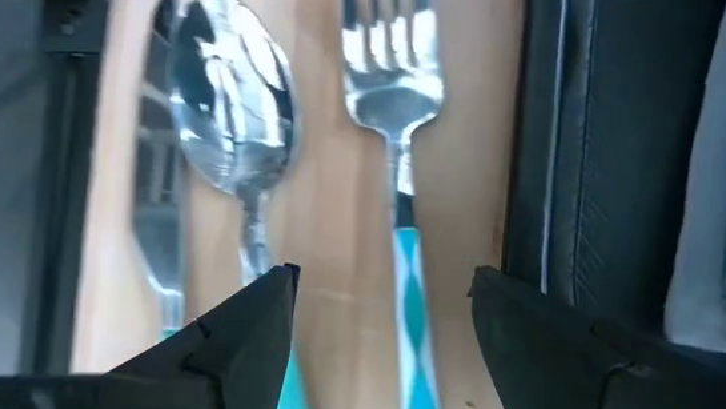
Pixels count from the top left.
(1) What's the z-distance of the fork at column 397, row 177 from the camera?
Solution: 13.2 cm.
(2) How far away does the point at column 374, row 376 sit from the point where this was shot?
Solution: 13.3 cm.
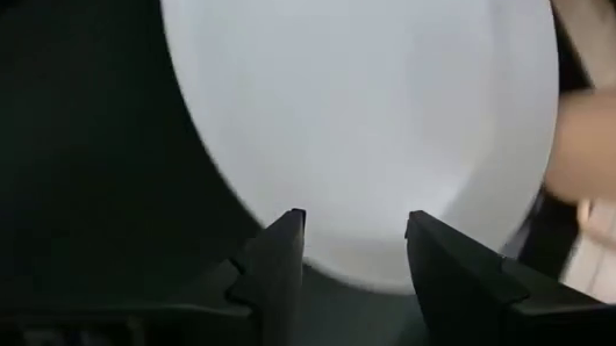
(3) What's the z-distance of the plate at column 353, row 99 from the camera?
Solution: 20.2 cm.
(4) How far away does the point at column 568, row 57 sit from the point where this was shot?
Solution: 26.9 cm.
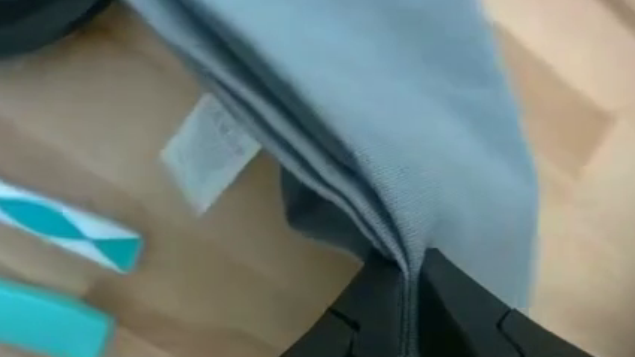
(5) What's the z-distance of the point at column 171, row 268 from the camera?
Solution: 20.1 cm.
(6) How far away does the point at column 345, row 277 sit from the point where this was shot?
Solution: 20.2 cm.
